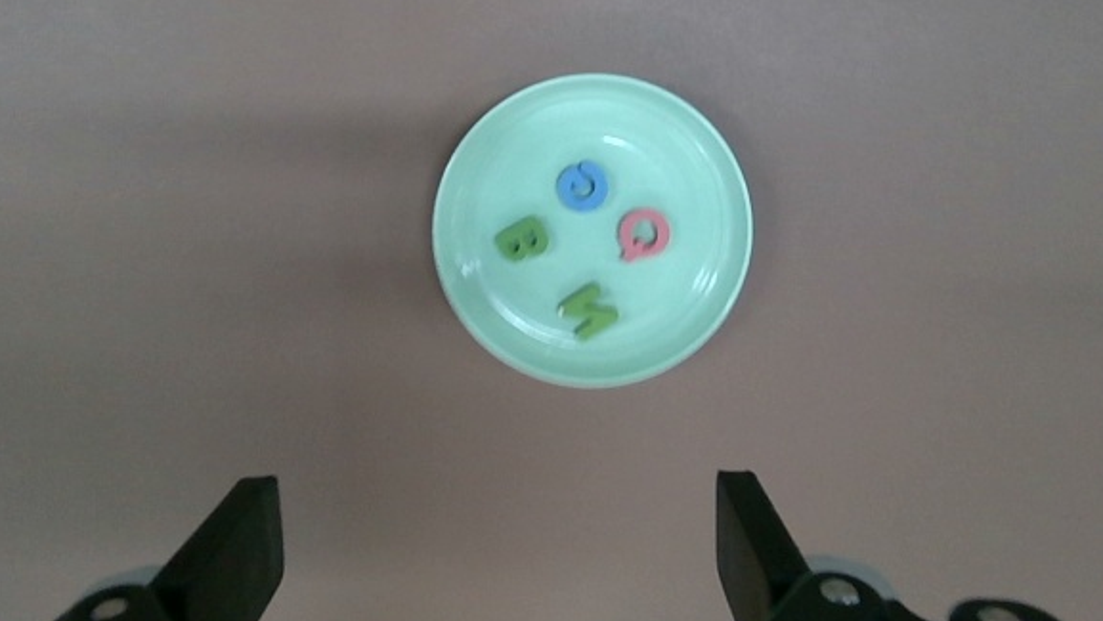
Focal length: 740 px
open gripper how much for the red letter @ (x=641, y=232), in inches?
~1.3 inches.

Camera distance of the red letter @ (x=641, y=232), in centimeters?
~47.6 centimeters.

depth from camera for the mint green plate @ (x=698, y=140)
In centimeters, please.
~45.5 centimeters.

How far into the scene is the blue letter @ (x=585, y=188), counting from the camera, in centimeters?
~47.3 centimeters.

